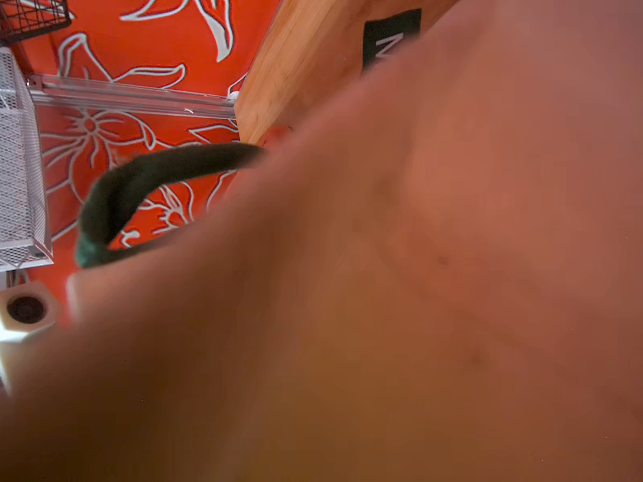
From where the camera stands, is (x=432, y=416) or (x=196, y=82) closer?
(x=432, y=416)

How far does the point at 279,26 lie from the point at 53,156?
435mm

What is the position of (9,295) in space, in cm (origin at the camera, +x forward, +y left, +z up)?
(15.1, 20.3, -3.4)

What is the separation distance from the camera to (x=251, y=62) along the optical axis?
20.88 inches

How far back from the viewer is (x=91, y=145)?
44.8 centimetres

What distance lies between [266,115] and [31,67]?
1.353ft

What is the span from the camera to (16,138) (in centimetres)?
34.2

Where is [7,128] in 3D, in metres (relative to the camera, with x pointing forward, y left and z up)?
(0.341, 0.470, 0.157)

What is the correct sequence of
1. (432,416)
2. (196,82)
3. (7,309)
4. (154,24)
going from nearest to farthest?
(432,416), (7,309), (154,24), (196,82)

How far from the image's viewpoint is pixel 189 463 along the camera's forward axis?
0.219 ft

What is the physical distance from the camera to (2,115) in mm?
341

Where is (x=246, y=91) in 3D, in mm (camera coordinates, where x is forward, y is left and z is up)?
(537, 159, 289)

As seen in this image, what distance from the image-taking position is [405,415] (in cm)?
7.8

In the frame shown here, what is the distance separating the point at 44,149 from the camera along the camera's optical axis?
402 mm

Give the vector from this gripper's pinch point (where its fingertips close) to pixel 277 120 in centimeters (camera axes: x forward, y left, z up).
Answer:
(36.1, 6.7, 24.3)

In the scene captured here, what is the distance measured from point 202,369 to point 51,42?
1.986 ft

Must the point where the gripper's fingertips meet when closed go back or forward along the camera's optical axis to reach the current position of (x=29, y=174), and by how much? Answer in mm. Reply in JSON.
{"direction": "forward", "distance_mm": 242}

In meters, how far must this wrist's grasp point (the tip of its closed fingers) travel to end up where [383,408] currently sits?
0.034

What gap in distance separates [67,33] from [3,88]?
0.416 ft

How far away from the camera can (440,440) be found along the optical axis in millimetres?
110

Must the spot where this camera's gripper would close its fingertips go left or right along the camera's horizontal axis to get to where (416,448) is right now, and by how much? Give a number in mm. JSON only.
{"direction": "right", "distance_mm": 35}

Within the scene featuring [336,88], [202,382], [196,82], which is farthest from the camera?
[196,82]

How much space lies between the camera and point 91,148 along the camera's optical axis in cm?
44.8

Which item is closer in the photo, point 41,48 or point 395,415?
point 395,415

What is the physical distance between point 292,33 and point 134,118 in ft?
1.191

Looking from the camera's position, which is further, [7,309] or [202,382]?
[7,309]

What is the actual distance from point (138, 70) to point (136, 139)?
123 millimetres
